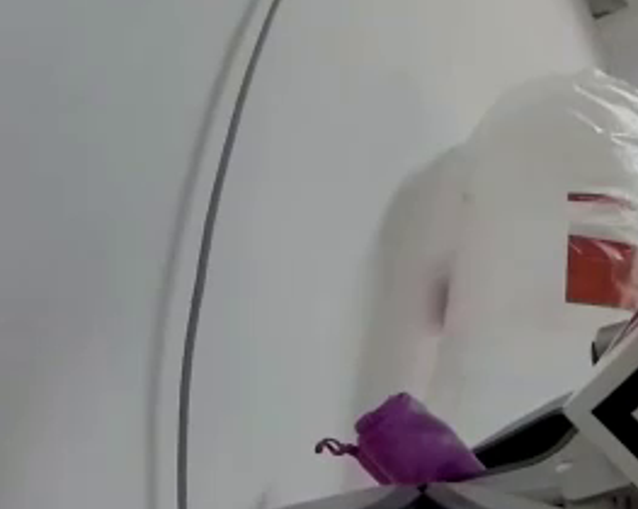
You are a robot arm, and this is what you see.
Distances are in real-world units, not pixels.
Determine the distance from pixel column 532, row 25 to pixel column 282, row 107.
35.8 inches.

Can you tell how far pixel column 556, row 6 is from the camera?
42.4 inches.

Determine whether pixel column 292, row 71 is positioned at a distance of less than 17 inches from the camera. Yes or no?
Yes.

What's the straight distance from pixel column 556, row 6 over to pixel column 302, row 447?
64.2 inches.

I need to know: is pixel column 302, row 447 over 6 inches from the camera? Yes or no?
Yes.

